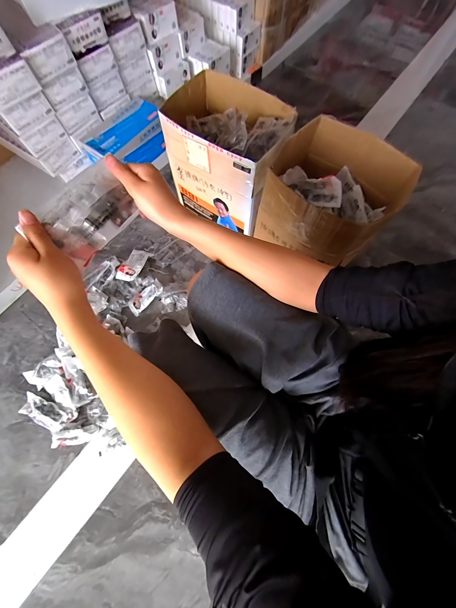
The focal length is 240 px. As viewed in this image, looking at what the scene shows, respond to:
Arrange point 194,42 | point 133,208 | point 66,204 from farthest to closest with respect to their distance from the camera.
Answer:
point 194,42 → point 133,208 → point 66,204

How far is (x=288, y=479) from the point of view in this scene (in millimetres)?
338

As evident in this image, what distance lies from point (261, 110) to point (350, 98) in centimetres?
110.5

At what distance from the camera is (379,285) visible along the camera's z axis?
252 mm

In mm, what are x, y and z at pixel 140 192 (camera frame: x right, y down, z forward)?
(-110, -142, 303)

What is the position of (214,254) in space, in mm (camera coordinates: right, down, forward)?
(-20, -70, 340)

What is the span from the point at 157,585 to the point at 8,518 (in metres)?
0.42

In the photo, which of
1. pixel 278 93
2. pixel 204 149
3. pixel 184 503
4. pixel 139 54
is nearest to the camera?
pixel 184 503

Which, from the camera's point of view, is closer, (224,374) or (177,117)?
(224,374)

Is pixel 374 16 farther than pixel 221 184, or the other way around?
pixel 374 16

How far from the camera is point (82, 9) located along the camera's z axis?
67.8 cm

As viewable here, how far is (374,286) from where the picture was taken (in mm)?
256

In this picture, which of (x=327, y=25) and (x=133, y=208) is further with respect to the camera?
(x=327, y=25)

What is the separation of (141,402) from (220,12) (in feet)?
4.86

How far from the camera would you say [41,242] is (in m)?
0.26

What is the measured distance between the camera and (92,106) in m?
0.81

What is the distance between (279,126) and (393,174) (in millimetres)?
302

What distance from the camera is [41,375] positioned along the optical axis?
0.71 m

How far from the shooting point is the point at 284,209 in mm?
566

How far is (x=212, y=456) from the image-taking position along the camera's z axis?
0.24 meters

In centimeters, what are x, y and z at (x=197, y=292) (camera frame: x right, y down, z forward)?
(-4.2, -1.6, 32.7)

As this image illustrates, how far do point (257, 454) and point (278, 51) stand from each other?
2.05 m

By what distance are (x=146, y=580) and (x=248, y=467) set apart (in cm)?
54.9
